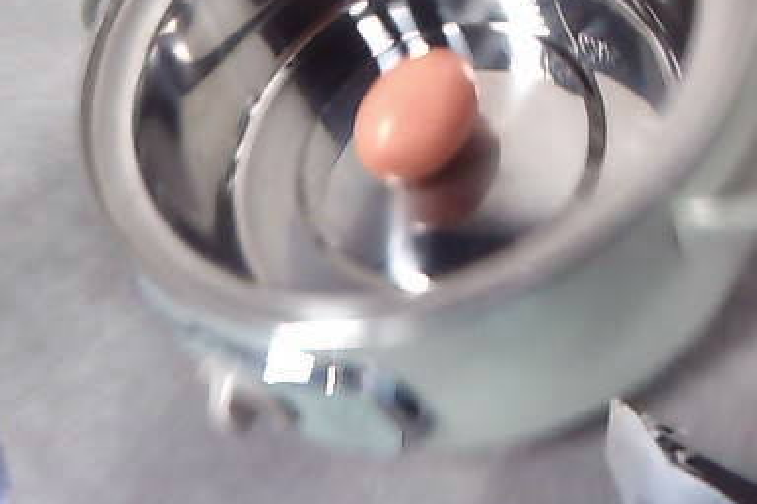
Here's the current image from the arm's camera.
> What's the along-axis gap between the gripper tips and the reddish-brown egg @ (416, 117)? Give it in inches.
8.8 inches
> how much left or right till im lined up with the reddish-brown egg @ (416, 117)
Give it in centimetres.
right 3.9 centimetres
